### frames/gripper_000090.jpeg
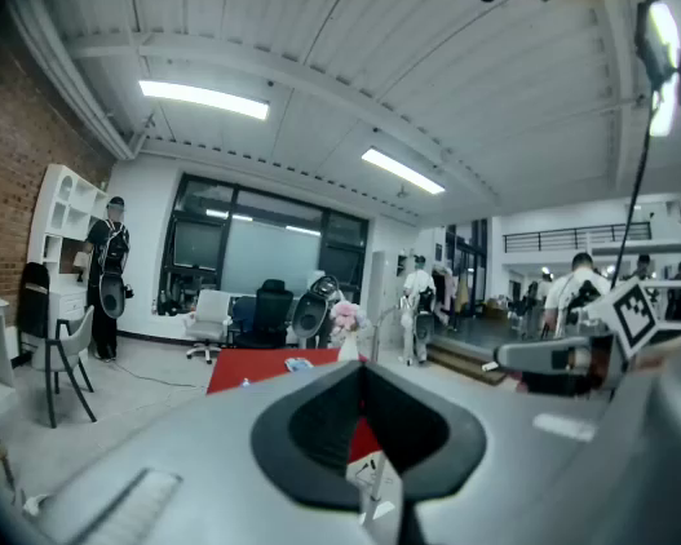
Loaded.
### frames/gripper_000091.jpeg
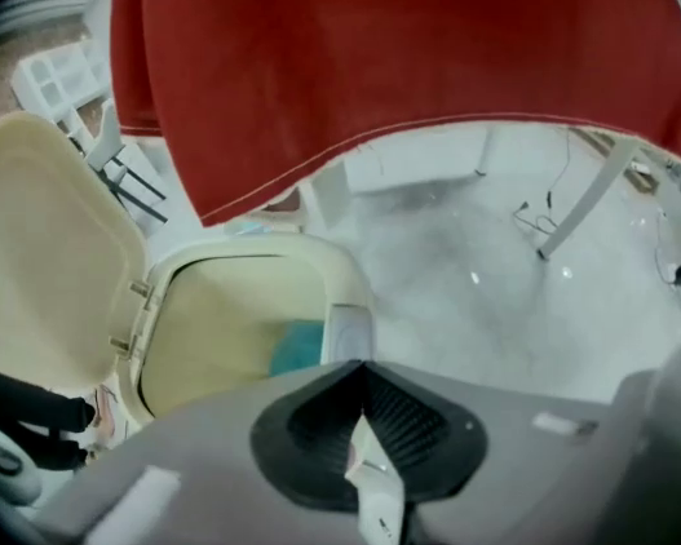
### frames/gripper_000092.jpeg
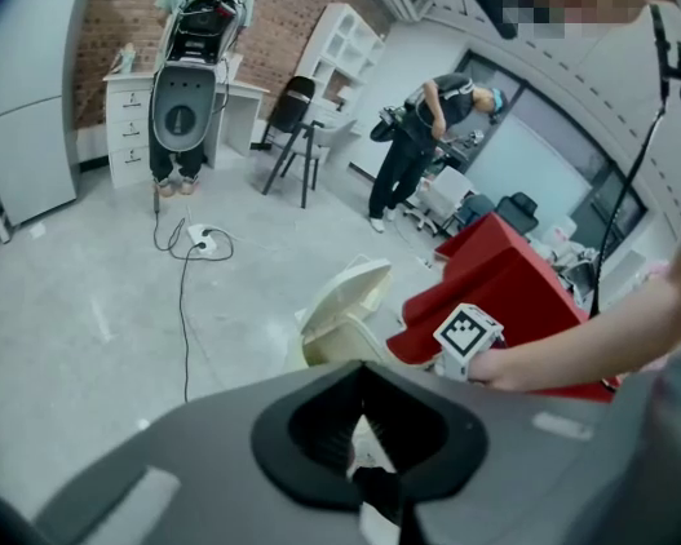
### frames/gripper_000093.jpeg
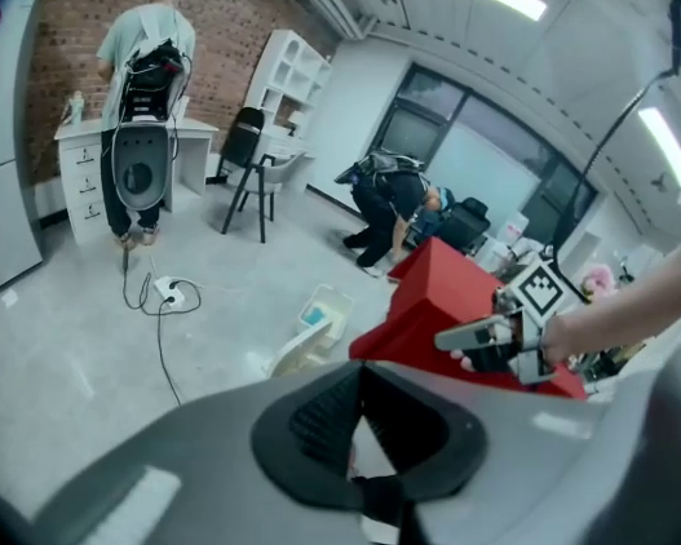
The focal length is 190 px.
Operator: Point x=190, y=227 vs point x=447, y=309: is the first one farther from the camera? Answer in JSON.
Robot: {"value": true}
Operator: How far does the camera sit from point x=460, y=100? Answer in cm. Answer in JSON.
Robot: {"value_cm": 196}
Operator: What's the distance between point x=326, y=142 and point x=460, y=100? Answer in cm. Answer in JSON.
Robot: {"value_cm": 218}
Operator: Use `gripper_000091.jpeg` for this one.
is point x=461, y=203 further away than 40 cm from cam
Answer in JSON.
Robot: {"value": true}
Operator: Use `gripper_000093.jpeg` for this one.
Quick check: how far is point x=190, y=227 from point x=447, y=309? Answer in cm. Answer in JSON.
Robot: {"value_cm": 182}
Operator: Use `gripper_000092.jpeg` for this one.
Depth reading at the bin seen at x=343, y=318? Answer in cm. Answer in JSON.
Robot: {"value_cm": 52}
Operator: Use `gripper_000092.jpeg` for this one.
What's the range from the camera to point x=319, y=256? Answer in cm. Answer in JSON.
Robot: {"value_cm": 127}
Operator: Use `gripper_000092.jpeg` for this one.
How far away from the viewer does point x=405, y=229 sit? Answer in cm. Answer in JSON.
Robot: {"value_cm": 216}
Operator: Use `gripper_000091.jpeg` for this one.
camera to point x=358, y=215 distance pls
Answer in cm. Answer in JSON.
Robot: {"value_cm": 71}
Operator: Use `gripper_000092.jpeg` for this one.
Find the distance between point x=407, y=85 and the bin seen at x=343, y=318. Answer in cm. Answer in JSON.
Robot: {"value_cm": 317}
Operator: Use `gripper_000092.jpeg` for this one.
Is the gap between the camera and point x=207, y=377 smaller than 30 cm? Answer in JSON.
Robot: {"value": false}
